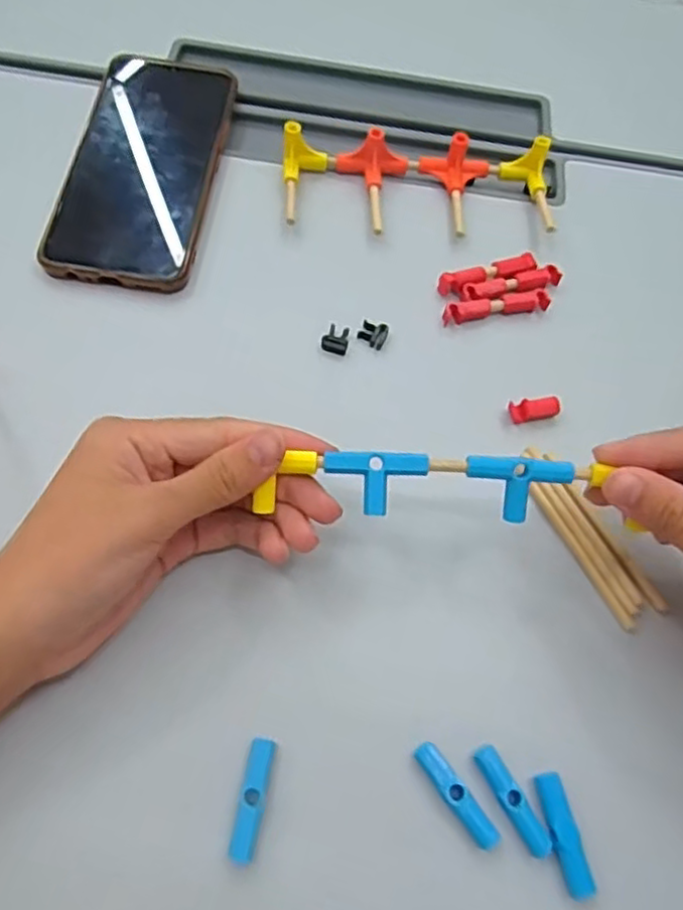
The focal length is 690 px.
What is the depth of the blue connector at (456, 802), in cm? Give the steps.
Edges: (418, 746), (495, 847)
Real size ≈ 4.8 cm
Size in the image = √((495 - 418)² + (847 - 746)²) = 127 px
Distance = focal length × real size / size in the image = 690 × 4.8 / 127 = 26.1 cm
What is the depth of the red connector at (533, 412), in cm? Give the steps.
Edges: (507, 414), (561, 405)
Real size ≈ 2.7 cm
Size in the image = √((561 - 507)² + (414 - 405)²) = 55 px
Distance = focal length × real size / size in the image = 690 × 2.7 / 55 = 33.9 cm
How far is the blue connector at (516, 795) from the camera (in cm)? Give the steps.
Edges: (479, 748), (548, 857)
Real size ≈ 4.9 cm
Size in the image = √((548 - 479)² + (857 - 748)²) = 129 px
Distance = focal length × real size / size in the image = 690 × 4.9 / 129 = 26.2 cm
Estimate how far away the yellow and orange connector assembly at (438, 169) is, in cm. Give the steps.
Edges: (282, 174), (547, 191)
Real size ≈ 14.8 cm
Size in the image = √((547 - 282)² + (191 - 174)²) = 266 px
Distance = focal length × real size / size in the image = 690 × 14.8 / 266 = 38.4 cm
